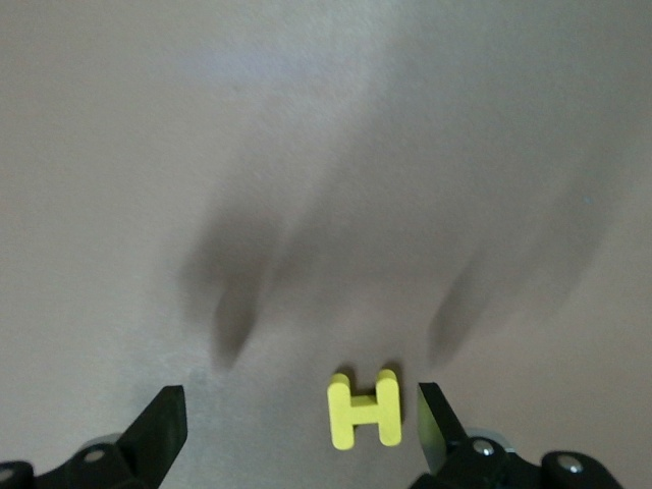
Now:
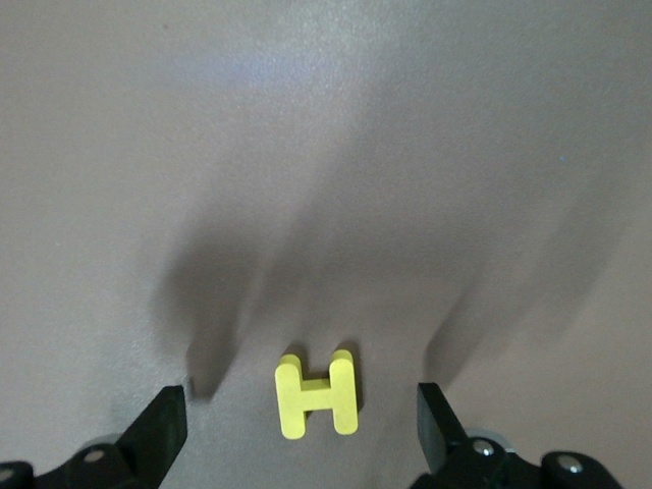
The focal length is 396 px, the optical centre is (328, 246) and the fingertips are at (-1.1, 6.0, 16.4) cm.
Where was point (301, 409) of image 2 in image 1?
[350, 423]
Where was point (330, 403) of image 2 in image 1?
[376, 418]
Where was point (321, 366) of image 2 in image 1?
[367, 383]
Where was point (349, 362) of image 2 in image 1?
[394, 381]
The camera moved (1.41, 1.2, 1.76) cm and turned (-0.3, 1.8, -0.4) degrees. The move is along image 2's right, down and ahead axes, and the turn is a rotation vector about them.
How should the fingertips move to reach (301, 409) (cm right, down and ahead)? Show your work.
Match in image 1: (350, 423)
Lens distortion: small
Without the rotation = (350, 423) rotated by (0.3, -1.8, 0.4) degrees = (336, 420)
Shift in x = 336 - 301 = 35 px
Pixels from centre = 336 - 328 = 8 px
Depth = (focal length · move right - pixels from centre · move ahead) / shift = (396 · 1.41 - 8 · 1.76) / 35 = (558.36 - 14.08) / 35 = 544.28 / 35 = 15.6 cm
Right of the camera = (x - centre x) · depth / focal length = (301 - 328) · 15.6 / 396 = -1.1 cm
Down from the camera = (y - centre y) · depth / focal length = (409 - 246) · 15.6 / 396 = 6.4 cm
From the fingertips = (right, down, depth) - fingertips = (-1.1, 6.4, 15.6) - (-1.1, 6.0, 16.4) = (0.0, 0.4, -0.8) cm
Would the fingertips close on that exact spot? yes
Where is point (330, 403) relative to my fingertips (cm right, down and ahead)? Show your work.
Match in image 1: (376, 418)
Lens distortion: small
Without the rotation = (376, 418) rotated by (0.3, -1.8, 0.4) degrees = (362, 415)
Shift in x = 362 - 330 = 32 px
Pixels from centre = 362 - 328 = 34 px
Depth = (focal length · move right - pixels from centre · move ahead) / shift = (396 · 1.41 - 34 · 1.76) / 32 = (558.36 - 59.84) / 32 = 498.52 / 32 = 15.6 cm
Right of the camera = (x - centre x) · depth / focal length = (330 - 328) · 15.6 / 396 = 0.1 cm
Down from the camera = (y - centre y) · depth / focal length = (403 - 246) · 15.6 / 396 = 6.2 cm
From the fingertips = (right, down, depth) - fingertips = (0.1, 6.2, 15.6) - (-1.1, 6.0, 16.4) = (1.2, 0.2, -0.8) cm
Would the fingertips close on that exact spot? yes
